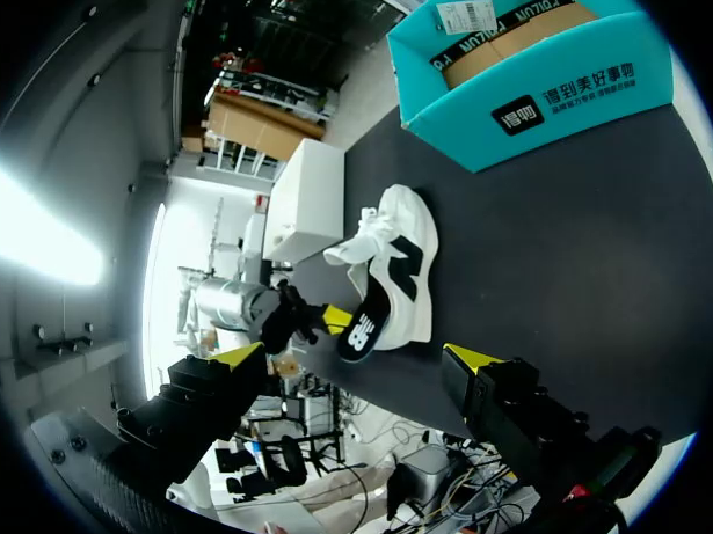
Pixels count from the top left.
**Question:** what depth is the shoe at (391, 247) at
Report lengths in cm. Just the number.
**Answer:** 38.1

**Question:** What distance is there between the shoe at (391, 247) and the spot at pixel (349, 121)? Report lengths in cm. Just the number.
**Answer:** 275.6

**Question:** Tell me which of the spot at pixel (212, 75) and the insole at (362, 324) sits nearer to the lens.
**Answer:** insole at (362, 324)

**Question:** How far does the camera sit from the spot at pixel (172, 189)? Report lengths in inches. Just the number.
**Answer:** 147.9

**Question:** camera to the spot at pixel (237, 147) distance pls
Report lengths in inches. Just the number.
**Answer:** 154.9

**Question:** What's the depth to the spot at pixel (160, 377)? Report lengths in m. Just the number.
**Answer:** 1.465

